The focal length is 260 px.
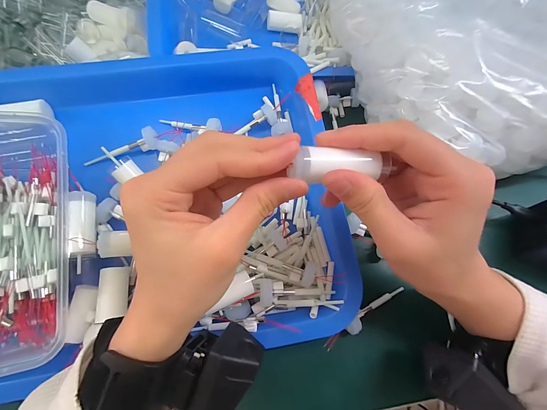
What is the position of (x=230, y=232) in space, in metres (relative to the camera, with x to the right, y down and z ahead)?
(-0.021, 0.013, 0.126)

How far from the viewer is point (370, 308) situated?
218mm

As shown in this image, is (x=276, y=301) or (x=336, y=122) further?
(x=336, y=122)

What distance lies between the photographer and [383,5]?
0.27 meters

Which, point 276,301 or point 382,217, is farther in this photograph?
point 276,301

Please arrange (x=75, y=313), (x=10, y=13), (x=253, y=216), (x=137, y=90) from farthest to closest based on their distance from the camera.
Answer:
(x=10, y=13) → (x=137, y=90) → (x=75, y=313) → (x=253, y=216)

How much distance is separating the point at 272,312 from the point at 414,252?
120 millimetres

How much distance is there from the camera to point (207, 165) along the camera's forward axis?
0.12m

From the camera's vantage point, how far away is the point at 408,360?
0.682 feet

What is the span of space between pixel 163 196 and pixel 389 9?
295mm

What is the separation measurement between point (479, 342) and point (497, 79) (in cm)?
19.6

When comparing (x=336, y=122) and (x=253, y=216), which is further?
(x=336, y=122)

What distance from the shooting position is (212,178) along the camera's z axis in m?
0.12

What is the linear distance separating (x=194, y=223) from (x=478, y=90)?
0.24m

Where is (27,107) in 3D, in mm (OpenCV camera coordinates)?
(-212, -84, 223)

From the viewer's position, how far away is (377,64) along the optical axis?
0.817ft

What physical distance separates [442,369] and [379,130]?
15.7 cm

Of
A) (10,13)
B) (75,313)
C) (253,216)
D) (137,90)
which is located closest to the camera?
(253,216)

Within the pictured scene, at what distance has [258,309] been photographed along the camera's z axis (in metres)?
0.20

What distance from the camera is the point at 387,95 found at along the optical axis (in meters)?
0.25

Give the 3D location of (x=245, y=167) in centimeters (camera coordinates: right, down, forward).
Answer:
(-1.4, -1.8, 12.4)

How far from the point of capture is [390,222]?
0.14 metres

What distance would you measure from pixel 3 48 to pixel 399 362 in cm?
53.7
